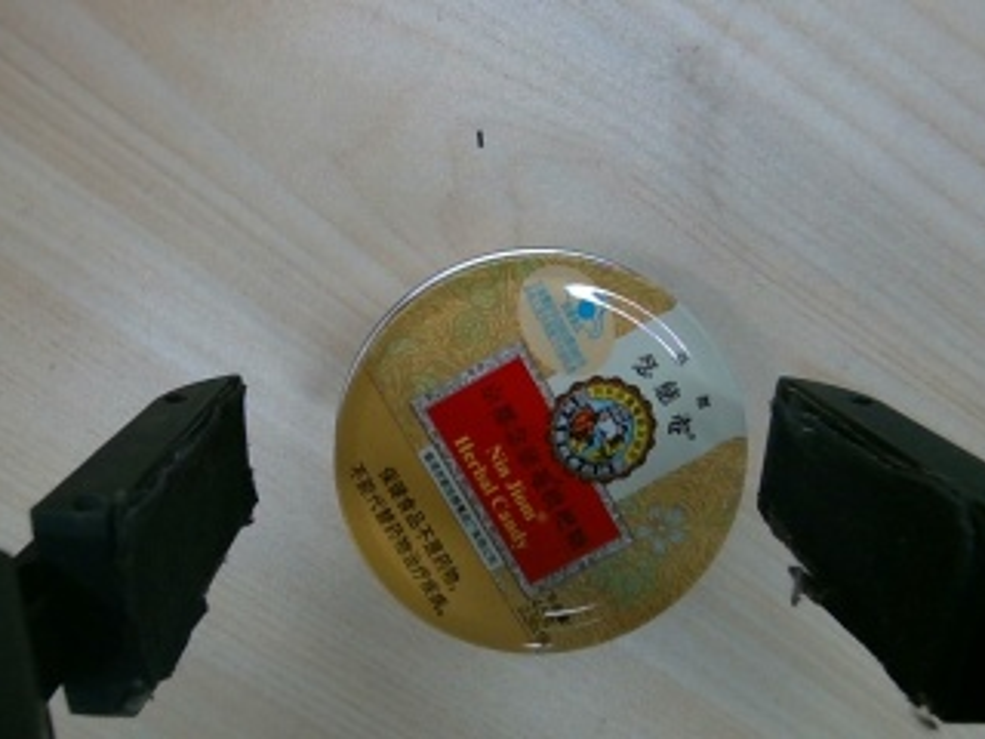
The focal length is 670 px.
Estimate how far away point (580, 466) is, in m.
0.112
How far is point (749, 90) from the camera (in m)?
0.126
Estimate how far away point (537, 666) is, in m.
0.144
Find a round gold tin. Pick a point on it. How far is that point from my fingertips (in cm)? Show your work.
Where the fingertips would meet: at (498, 407), depth ≈ 11.2 cm
Round gold tin: at (540, 448), depth ≈ 11.1 cm
Forward = object depth - fingertip depth = 11.1 - 11.2 = -0.1 cm
Right of the fingertips ≈ 0.7 cm
Down from the fingertips ≈ 0.7 cm
Straight-line distance = sqrt(forward^2 + right^2 + down^2) = sqrt((-0.1)^2 + 0.7^2 + 0.7^2) = 1.0 cm
